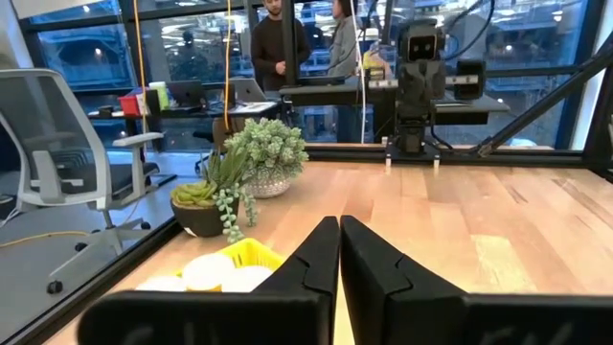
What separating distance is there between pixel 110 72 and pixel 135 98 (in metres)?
1.891

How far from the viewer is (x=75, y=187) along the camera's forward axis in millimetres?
1530

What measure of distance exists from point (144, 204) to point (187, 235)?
2510 millimetres

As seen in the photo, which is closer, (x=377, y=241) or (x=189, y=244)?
(x=377, y=241)

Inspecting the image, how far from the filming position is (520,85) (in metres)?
2.936

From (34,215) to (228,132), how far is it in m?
1.893

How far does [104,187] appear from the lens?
1531 millimetres

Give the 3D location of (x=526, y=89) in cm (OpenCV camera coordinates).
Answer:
(207.3, -82.4, 293.7)

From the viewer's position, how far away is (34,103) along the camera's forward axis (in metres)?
1.402

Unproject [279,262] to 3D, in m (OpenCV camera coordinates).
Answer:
(-0.030, 0.085, 0.305)

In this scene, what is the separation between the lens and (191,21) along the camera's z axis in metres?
3.308

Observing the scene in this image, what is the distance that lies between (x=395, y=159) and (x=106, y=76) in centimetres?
405.5

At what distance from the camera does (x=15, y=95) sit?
4.543 ft

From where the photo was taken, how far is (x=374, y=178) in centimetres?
65.6

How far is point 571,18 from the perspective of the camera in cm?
269.1

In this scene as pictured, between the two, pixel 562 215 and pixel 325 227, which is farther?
pixel 562 215

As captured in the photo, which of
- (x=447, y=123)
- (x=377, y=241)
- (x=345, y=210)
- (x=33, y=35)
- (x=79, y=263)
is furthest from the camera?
(x=33, y=35)

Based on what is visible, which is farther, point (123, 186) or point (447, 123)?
point (123, 186)

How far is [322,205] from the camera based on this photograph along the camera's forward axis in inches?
21.64

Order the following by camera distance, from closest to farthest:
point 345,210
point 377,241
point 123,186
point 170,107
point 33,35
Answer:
point 377,241 → point 345,210 → point 123,186 → point 170,107 → point 33,35

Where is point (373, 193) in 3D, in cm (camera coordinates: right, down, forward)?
(12.0, 3.3, 58.7)

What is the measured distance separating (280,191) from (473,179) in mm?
387

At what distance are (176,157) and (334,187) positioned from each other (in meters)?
3.508
